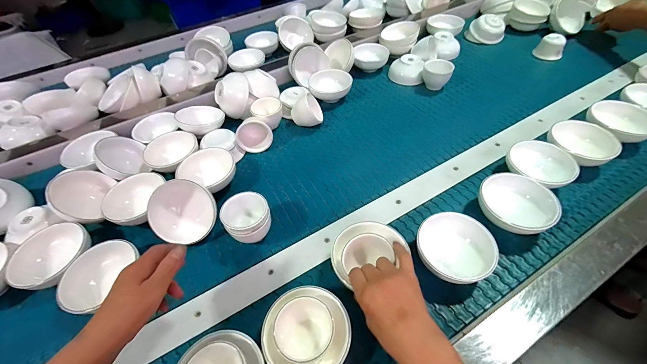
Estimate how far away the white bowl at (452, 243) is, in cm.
43.8
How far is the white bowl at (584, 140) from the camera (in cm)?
57.3
